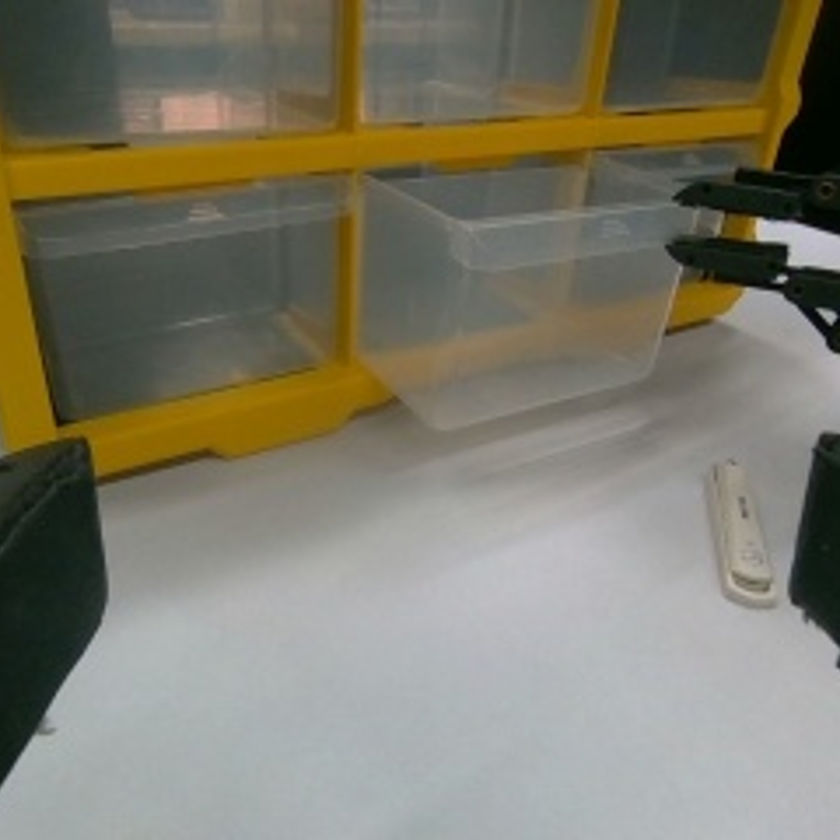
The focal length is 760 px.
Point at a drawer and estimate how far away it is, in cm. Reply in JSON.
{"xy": [505, 295], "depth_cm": 26.3}
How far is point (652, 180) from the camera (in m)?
0.308
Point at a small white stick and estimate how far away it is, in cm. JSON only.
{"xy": [736, 533], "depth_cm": 26.3}
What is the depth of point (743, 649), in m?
0.231
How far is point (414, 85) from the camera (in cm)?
28.9
